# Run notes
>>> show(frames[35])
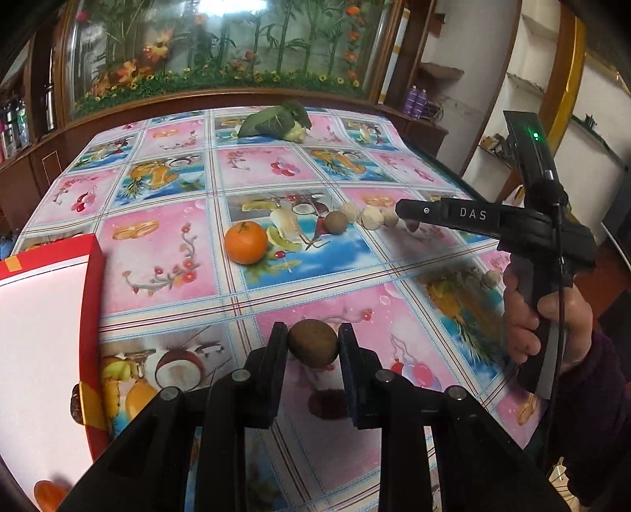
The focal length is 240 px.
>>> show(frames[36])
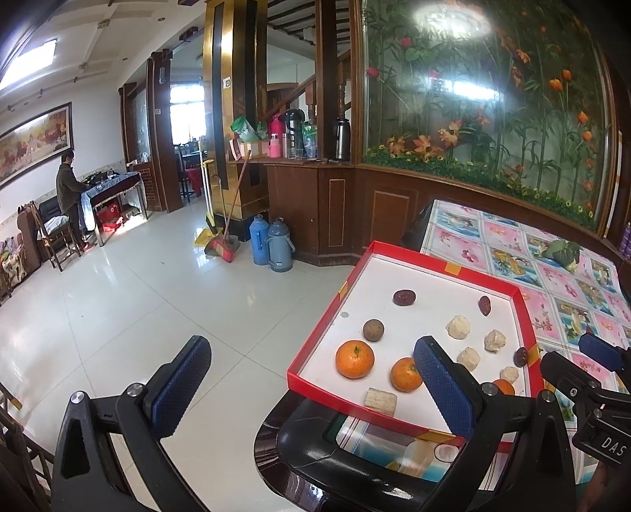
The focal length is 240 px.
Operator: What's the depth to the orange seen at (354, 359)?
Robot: roughly 19.6 cm
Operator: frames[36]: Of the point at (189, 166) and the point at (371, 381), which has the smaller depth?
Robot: the point at (371, 381)
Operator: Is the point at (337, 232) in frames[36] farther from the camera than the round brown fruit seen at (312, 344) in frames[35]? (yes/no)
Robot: yes
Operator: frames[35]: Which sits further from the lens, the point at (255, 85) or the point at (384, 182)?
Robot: the point at (255, 85)
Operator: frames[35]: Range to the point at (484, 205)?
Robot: roughly 12.1 cm
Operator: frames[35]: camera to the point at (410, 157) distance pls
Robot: roughly 49.7 cm
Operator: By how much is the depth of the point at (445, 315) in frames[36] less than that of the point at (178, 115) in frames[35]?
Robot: 12.1 cm
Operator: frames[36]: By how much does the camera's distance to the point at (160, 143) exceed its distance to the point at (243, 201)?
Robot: roughly 57.6 cm
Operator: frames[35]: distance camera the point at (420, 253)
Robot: roughly 24.9 cm
